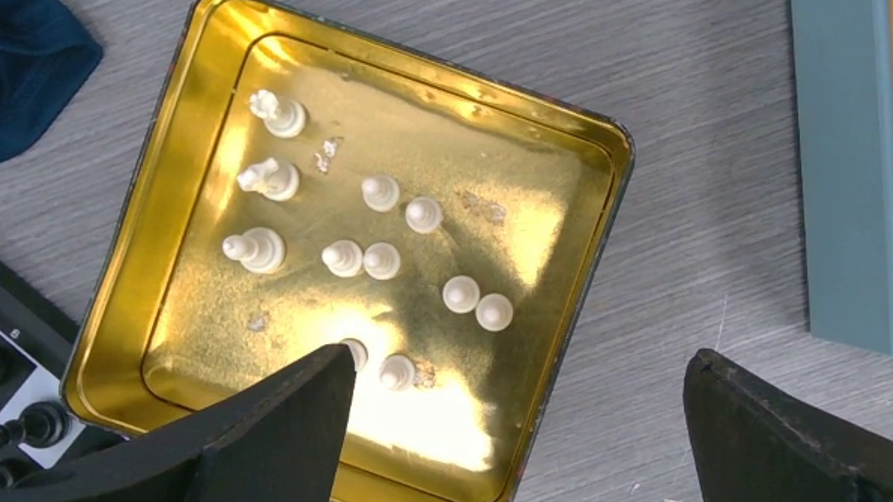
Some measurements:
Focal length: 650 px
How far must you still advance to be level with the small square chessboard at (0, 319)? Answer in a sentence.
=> Counting only the direction the gripper points, the small square chessboard at (0, 319) is ahead of the jaw tips by 8.1 centimeters.
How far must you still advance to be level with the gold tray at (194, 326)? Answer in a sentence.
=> Counting only the direction the gripper points, the gold tray at (194, 326) is ahead of the jaw tips by 8.6 centimeters.
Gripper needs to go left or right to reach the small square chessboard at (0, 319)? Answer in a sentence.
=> With respect to the fingers, the small square chessboard at (0, 319) is located on the left.
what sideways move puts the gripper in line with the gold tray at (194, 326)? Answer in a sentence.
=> Taken left-right from the claw, the gold tray at (194, 326) is located 14.2 centimeters to the left.
